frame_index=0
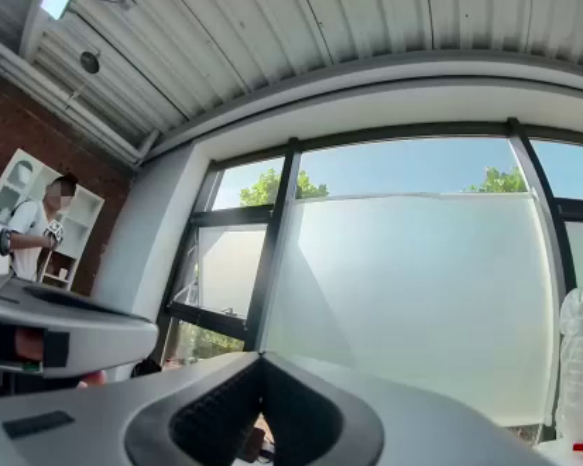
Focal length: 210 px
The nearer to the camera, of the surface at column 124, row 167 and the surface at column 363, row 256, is the surface at column 363, row 256.
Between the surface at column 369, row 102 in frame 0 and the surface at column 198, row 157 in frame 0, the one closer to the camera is the surface at column 369, row 102 in frame 0.
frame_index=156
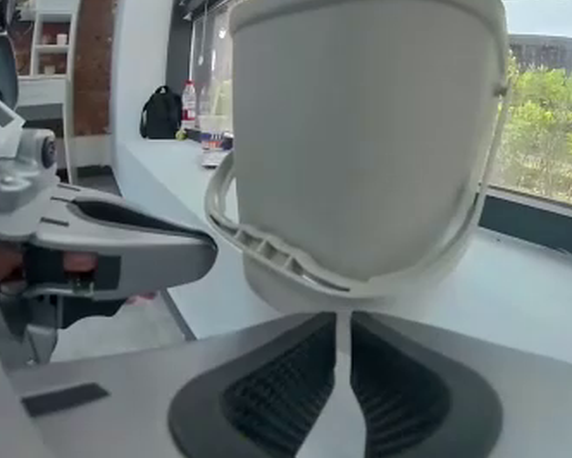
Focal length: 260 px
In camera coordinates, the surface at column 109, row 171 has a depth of 187 centimetres.
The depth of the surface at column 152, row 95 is 112 centimetres.
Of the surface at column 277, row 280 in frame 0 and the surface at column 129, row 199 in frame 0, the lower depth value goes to the surface at column 277, row 280 in frame 0.
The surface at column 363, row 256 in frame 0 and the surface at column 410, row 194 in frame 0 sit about 49 centimetres from each other.
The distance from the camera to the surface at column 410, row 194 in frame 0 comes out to 122 centimetres.
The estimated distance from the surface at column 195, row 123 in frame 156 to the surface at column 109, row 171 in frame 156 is 117 centimetres.
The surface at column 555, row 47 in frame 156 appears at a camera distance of 19 centimetres.
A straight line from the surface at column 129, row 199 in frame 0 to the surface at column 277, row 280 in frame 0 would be 205 centimetres long.
